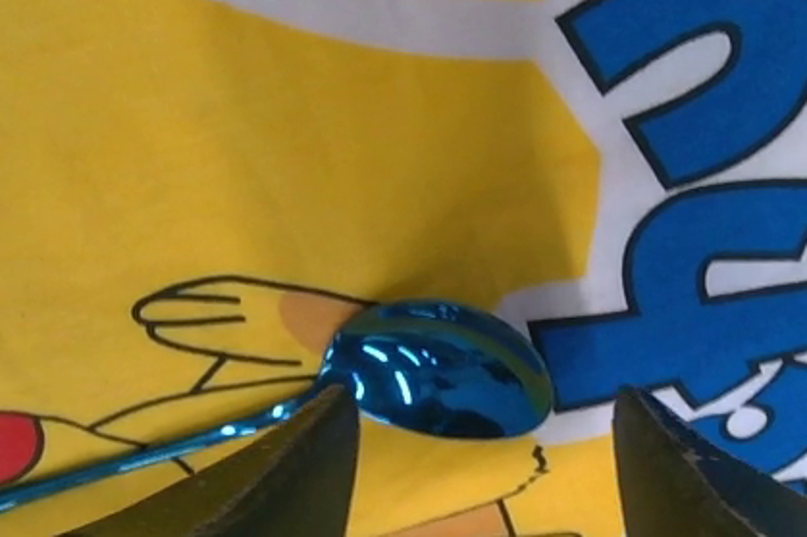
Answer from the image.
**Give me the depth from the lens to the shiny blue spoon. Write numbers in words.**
fifteen centimetres

